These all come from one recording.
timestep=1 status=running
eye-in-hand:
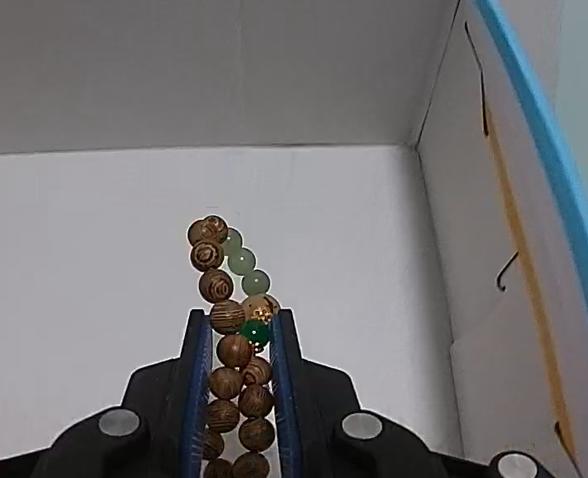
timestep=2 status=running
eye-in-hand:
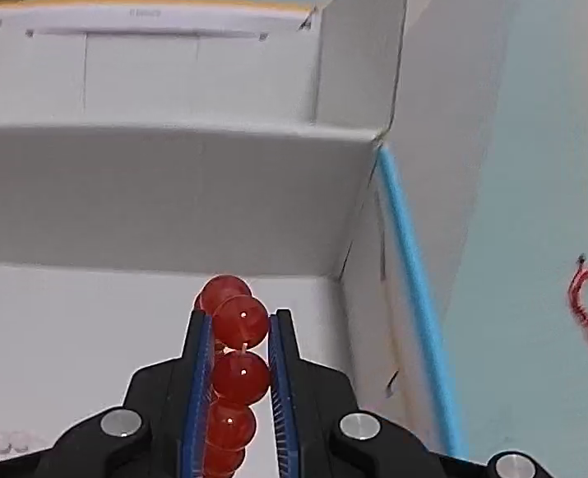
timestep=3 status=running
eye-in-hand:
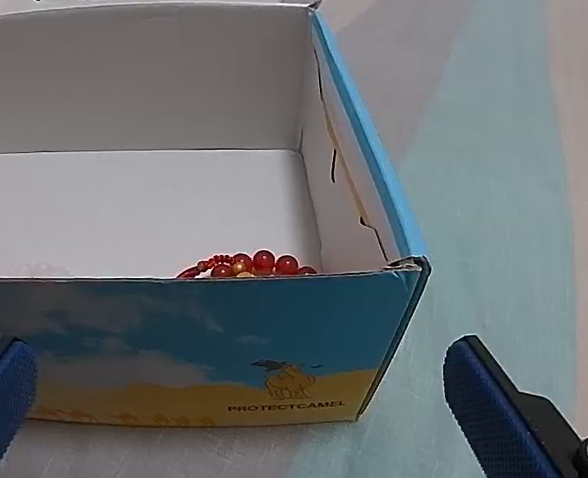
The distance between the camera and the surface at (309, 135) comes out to 14 in.
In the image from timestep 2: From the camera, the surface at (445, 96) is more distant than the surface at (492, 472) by 19 in.
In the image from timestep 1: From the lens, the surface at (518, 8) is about 15 in away.
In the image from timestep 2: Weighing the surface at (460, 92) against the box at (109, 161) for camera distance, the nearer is the box at (109, 161).
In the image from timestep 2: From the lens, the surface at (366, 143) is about 10 in away.
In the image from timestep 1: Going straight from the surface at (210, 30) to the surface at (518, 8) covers 12 in.
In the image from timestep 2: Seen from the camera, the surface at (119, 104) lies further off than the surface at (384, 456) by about 15 in.
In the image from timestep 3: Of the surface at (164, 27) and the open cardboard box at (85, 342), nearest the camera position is the open cardboard box at (85, 342).
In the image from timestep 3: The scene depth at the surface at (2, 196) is 13 in.
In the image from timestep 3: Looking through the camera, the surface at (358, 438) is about 9 in away.
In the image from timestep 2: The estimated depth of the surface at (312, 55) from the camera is 18 in.
